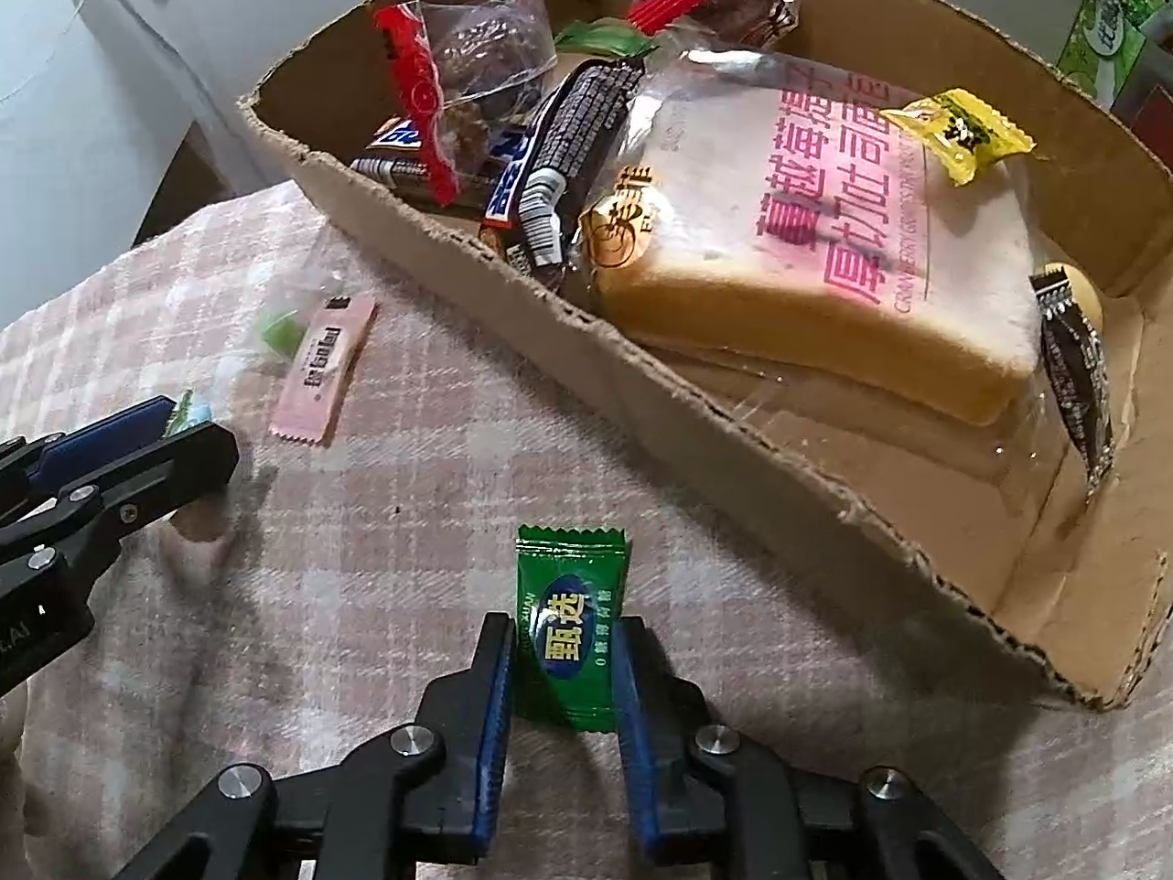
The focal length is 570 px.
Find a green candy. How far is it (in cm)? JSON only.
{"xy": [570, 574], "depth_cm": 12.9}
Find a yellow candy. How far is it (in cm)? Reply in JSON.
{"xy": [966, 132], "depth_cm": 8.7}
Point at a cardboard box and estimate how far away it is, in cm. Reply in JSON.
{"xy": [910, 561], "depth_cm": 6.2}
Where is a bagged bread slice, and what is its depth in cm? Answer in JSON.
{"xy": [769, 219], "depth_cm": 10.6}
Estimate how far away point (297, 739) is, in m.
0.14
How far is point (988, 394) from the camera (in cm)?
9.7
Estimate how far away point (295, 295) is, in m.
0.17
